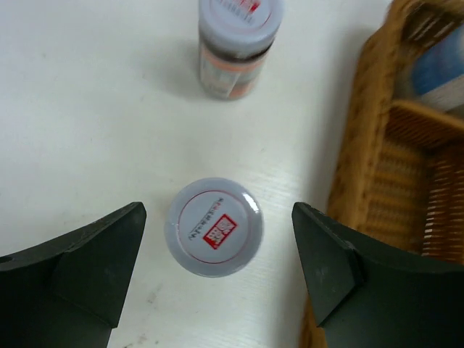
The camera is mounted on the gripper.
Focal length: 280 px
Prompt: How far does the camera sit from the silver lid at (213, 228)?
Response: 17.3 cm

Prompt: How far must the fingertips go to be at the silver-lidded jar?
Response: 13.1 cm

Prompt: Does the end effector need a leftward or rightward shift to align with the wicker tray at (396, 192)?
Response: right

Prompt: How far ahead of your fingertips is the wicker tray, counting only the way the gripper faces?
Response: 8.5 cm

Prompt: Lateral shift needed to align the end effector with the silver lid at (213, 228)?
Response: 0.3 cm left

